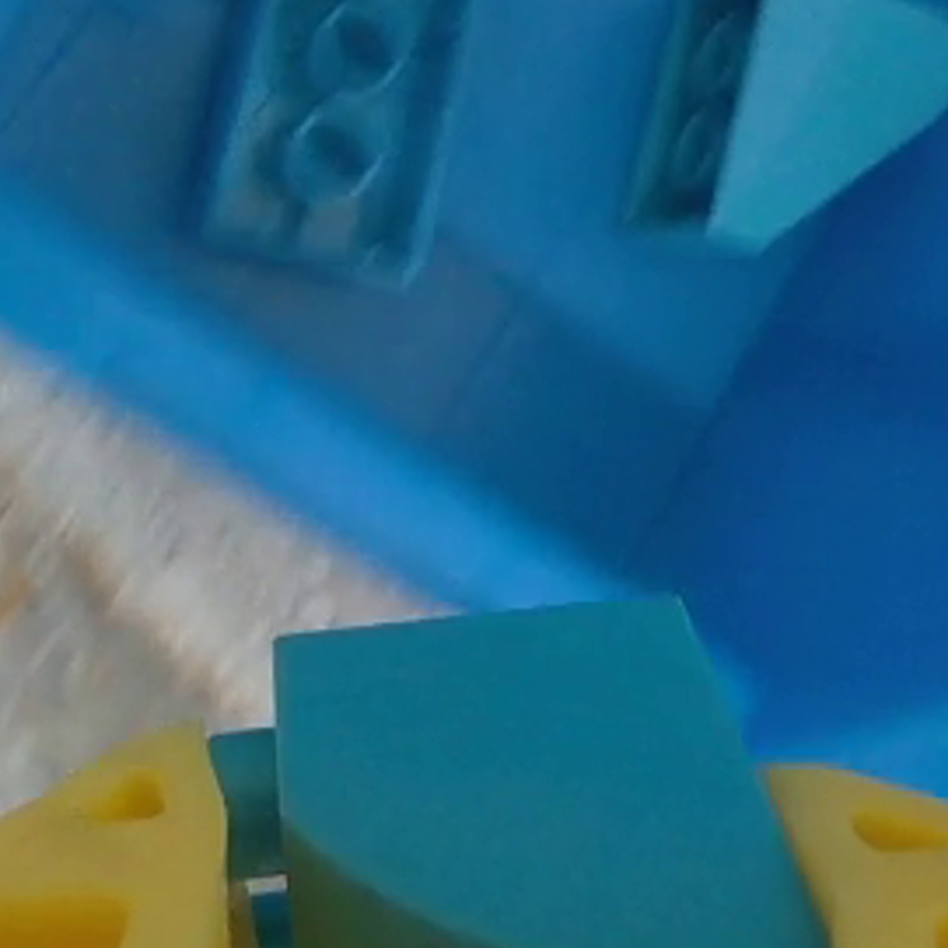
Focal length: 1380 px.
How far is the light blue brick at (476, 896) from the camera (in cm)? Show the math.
Real span ≈ 2.7 cm
Edges: (290, 909), (800, 875)
Span in pixels = √((800 - 290)² + (909 - 875)²) = 511 px
Distance = focal length · real span / span in pixels = 1380 · 2.7 / 511 = 7.3 cm
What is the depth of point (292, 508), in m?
0.17
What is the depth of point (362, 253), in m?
0.21
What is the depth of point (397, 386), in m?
0.23
